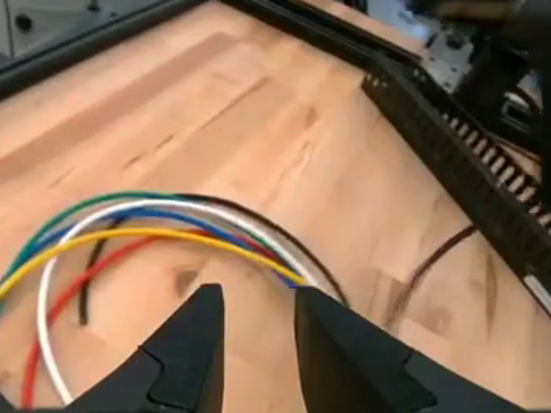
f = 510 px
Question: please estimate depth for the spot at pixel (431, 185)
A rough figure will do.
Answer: 52cm

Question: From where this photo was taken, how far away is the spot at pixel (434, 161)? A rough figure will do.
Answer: 53cm

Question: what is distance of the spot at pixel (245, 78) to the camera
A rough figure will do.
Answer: 56cm

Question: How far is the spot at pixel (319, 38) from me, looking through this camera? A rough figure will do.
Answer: 67cm

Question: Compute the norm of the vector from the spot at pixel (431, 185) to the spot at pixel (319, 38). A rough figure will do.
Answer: 26cm

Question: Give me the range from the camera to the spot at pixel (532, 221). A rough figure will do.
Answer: 45cm

